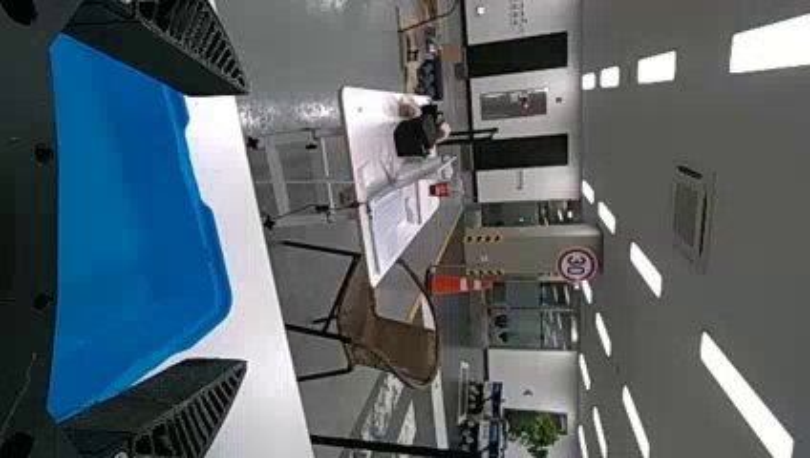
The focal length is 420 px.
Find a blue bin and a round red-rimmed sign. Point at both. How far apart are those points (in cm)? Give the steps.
Blue bin: at (144, 287), depth ≈ 42.7 cm
Round red-rimmed sign: at (577, 262), depth ≈ 482.1 cm
Gap in the image plane ≈ 231.4 cm
Depth gap = 482.1 - 42.7 = 439.4 cm
Straight-line distance = √(gap in the image plane² + depth gap²) = √(231.4² + 439.4²) = 496.6 cm
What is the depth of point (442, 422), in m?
5.882
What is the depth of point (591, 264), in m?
4.799
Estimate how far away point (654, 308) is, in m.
4.929
